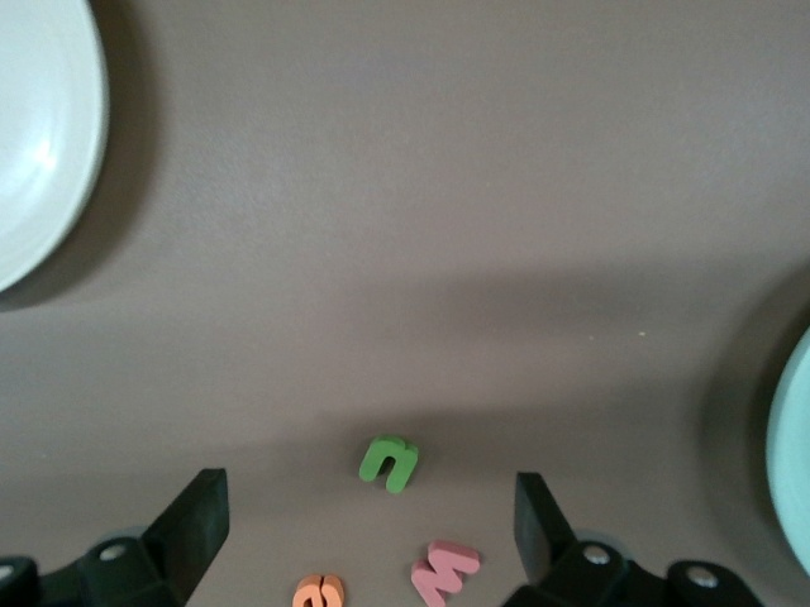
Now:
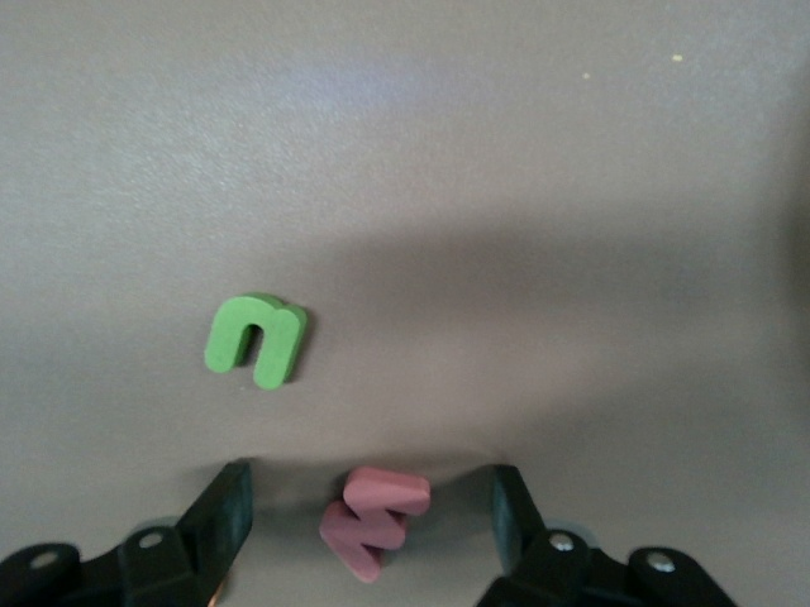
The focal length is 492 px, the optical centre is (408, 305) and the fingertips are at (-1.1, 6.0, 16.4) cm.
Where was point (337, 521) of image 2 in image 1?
[422, 572]
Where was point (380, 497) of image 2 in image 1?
[448, 559]
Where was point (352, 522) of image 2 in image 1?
[431, 574]
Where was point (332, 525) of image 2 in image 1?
[419, 575]
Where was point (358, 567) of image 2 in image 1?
[432, 602]
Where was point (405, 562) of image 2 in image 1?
[459, 600]
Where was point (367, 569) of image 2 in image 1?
[437, 603]
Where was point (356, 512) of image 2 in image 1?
[433, 567]
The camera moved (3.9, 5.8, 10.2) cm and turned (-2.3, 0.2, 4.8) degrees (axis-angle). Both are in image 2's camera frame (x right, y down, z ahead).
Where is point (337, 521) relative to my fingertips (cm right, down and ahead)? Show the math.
Same point in image 1: (422, 572)
Lens distortion: small
With the camera's turn undone = (422, 572) rotated by (2.3, -0.2, -4.8) degrees = (441, 545)
Shift in x = 441 - 337 = 104 px
Pixels from centre = 441 - 408 = 33 px
Depth = (focal length * move right - pixels from centre * move ahead) / shift = (492 * 3.9 - 33 * 10.2) / 104 = (1918.8 - 336.6) / 104 = 1582.2 / 104 = 15.2 cm
Right of the camera = (x - centre x) * depth / focal length = (337 - 408) * 15.2 / 492 = -2.2 cm
Down from the camera = (y - centre y) * depth / focal length = (521 - 305) * 15.2 / 492 = 6.7 cm
From the fingertips = (right, down, depth) - fingertips = (-2.2, 6.7, 15.2) - (-1.1, 6.0, 16.4) = (-1.1, 0.7, -1.2) cm
Between the fingers? yes
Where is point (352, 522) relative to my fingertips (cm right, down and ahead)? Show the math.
Same point in image 1: (431, 574)
Lens distortion: small
With the camera's turn undone = (431, 574) rotated by (2.3, -0.2, -4.8) degrees = (450, 546)
Shift in x = 450 - 352 = 98 px
Pixels from centre = 450 - 408 = 42 px
Depth = (focal length * move right - pixels from centre * move ahead) / shift = (492 * 3.9 - 42 * 10.2) / 98 = (1918.8 - 428.4) / 98 = 1490.4 / 98 = 15.2 cm
Right of the camera = (x - centre x) * depth / focal length = (352 - 408) * 15.2 / 492 = -1.7 cm
Down from the camera = (y - centre y) * depth / focal length = (522 - 305) * 15.2 / 492 = 6.7 cm
From the fingertips = (right, down, depth) - fingertips = (-1.7, 6.7, 15.2) - (-1.1, 6.0, 16.4) = (-0.6, 0.7, -1.2) cm
Between the fingers? yes
